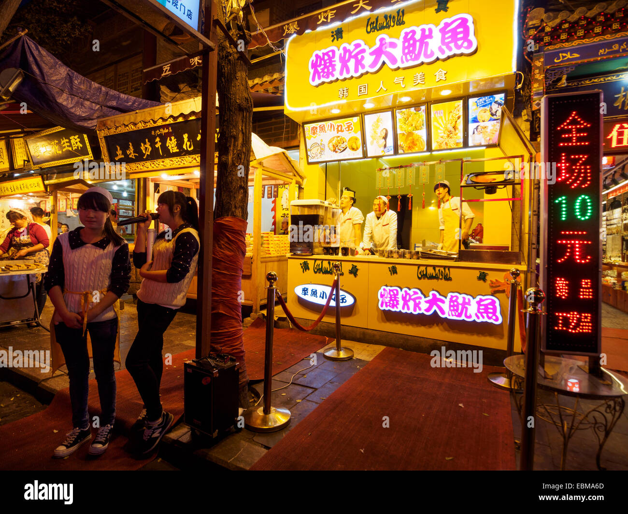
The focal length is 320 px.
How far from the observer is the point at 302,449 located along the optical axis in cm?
287

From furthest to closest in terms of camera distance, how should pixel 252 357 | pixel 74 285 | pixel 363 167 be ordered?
pixel 363 167 > pixel 252 357 > pixel 74 285

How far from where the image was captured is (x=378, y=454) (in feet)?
9.23

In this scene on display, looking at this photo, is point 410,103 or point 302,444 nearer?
point 302,444

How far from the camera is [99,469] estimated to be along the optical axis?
2.72 m

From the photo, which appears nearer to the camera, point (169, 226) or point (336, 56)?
point (169, 226)

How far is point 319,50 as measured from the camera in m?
7.38

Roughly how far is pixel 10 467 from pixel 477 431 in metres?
4.24

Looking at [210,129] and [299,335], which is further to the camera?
[299,335]

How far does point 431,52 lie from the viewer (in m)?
6.15

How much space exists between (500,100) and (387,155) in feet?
7.55

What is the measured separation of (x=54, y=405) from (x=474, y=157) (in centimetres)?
989

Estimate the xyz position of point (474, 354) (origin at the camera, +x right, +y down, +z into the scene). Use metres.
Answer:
(2.58, 1.57, 5.16)

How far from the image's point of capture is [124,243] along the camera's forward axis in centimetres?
306

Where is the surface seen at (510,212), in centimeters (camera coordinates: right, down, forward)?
(393, -90, 640)

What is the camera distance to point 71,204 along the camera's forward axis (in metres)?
11.6

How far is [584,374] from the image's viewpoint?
266 centimetres

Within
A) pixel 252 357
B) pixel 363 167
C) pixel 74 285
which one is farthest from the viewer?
pixel 363 167

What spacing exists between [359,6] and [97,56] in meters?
12.5

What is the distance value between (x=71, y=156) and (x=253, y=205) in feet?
20.7

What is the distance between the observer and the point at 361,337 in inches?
242

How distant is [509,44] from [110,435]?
8.01 meters

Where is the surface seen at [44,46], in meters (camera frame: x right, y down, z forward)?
(-9.88, -7.73, 11.72)
